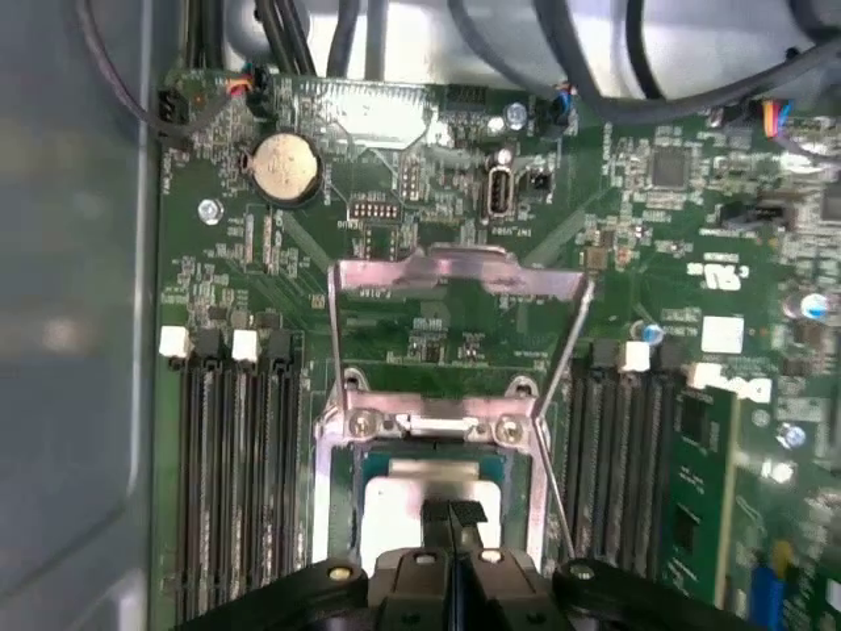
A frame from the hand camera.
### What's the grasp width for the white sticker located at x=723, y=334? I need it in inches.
0.6 inches

